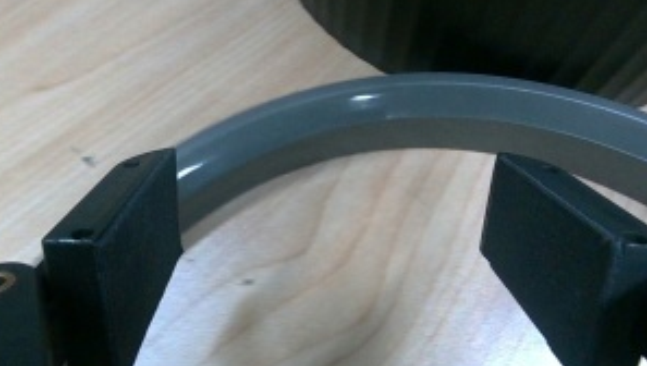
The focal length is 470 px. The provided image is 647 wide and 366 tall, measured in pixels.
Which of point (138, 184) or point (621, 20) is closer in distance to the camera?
point (138, 184)

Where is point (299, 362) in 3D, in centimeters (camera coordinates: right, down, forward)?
(-0.7, 4.7, 12.5)

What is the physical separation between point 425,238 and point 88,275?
101 mm

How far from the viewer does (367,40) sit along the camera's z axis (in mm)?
163

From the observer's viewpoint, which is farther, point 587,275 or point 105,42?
point 105,42

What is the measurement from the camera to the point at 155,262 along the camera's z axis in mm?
84

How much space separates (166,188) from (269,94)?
0.274 feet

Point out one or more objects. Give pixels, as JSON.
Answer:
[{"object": "ring", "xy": [340, 118]}]

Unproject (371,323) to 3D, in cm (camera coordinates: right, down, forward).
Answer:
(1.3, 3.8, 13.1)

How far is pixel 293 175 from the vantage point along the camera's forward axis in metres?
0.151

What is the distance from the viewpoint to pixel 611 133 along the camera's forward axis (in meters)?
0.140

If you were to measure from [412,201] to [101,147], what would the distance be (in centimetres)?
10.3

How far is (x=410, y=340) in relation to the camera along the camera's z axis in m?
0.130

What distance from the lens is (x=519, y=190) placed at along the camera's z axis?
89mm

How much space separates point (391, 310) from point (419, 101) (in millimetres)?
60

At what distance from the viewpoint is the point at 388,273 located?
13.8 cm

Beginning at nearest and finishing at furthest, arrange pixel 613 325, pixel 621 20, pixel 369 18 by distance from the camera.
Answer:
pixel 613 325 < pixel 621 20 < pixel 369 18

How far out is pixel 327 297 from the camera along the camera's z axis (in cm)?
13.4
